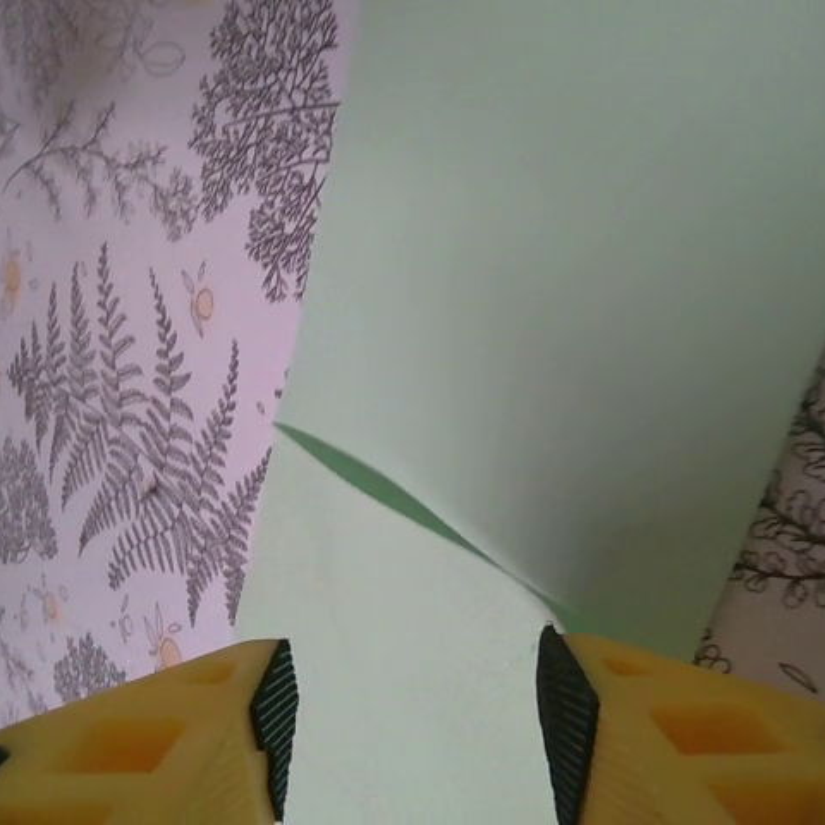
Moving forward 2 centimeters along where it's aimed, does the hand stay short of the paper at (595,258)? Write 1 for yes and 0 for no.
1

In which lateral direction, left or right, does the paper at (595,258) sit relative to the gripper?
Confirmed: right.

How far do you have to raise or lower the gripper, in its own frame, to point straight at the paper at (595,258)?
You'd move 5.0 centimeters up.

